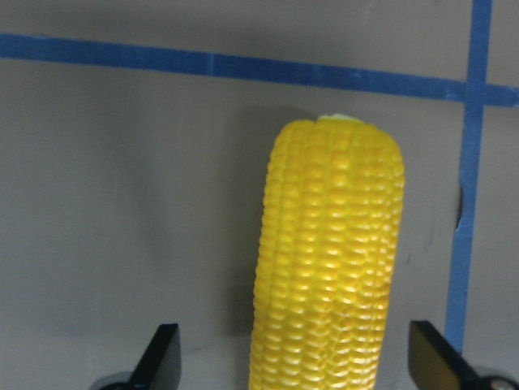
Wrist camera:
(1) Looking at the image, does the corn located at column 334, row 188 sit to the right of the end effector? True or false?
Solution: True
